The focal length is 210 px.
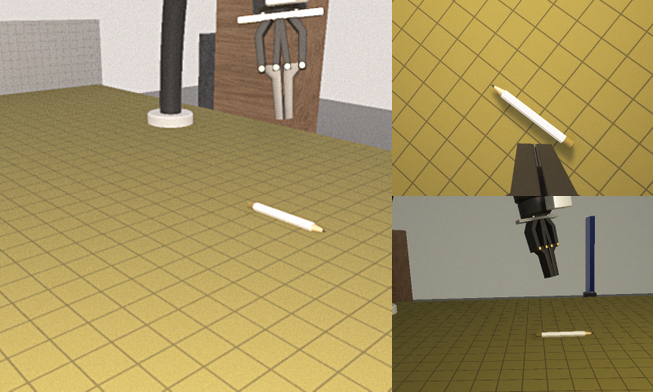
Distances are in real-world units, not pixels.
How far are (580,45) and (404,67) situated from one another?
7.97 inches

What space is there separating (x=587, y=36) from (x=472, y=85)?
13.6 centimetres

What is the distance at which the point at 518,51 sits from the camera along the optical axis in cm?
23.0

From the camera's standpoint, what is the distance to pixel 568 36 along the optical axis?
0.741 ft

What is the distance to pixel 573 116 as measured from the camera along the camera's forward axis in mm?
221

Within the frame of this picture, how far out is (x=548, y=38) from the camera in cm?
22.8

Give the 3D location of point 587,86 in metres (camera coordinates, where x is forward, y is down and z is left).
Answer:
(0.221, -0.012, -0.069)

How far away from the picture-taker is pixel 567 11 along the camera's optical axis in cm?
22.7

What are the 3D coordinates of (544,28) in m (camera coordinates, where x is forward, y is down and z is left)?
(0.229, -0.076, -0.023)

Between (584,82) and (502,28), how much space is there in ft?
0.35

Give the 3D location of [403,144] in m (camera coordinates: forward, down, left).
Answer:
(0.238, 0.053, 0.137)

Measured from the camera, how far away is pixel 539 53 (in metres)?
0.23

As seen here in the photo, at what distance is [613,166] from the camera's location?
0.21m

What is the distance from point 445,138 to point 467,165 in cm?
3.9

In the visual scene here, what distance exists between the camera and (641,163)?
212 mm

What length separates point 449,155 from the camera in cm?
23.2
